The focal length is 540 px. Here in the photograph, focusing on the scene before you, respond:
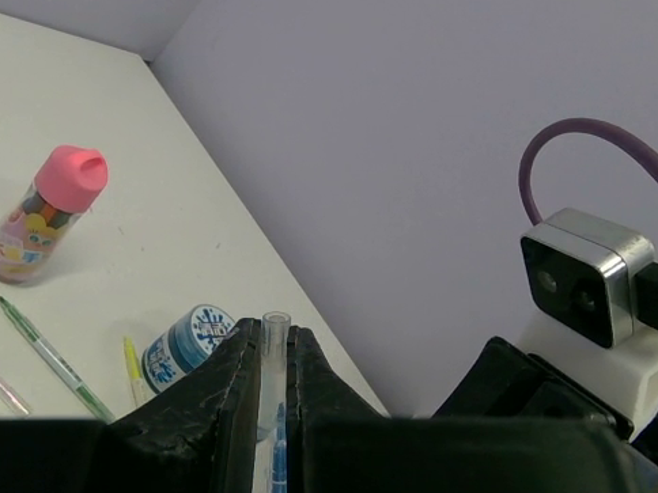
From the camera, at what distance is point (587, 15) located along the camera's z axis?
25.36 inches

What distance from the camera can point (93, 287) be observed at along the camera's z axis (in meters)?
0.474

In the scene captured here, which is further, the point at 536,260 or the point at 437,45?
the point at 437,45

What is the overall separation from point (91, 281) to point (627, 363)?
1.412 feet

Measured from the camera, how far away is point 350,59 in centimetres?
75.9

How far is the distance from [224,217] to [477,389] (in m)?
0.572

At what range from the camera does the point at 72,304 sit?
0.442 metres

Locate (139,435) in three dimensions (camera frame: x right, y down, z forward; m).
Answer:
(-0.025, 0.025, 0.068)

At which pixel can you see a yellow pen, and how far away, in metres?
(133,370), 0.444 metres

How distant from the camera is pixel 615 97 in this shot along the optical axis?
640 millimetres

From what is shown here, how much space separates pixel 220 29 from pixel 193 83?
0.307 ft

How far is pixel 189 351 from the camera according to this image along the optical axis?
1.409 ft

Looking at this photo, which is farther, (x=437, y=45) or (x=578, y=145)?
(x=437, y=45)

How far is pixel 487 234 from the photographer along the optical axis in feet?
2.340

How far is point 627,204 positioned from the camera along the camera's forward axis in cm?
64.2

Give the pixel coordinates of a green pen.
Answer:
(52, 356)

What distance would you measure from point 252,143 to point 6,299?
0.497 metres

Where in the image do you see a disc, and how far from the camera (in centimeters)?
[188,341], 43.0 centimeters

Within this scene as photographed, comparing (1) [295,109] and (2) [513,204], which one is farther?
(1) [295,109]

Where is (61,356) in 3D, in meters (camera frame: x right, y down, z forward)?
(-0.210, 0.087, 0.402)
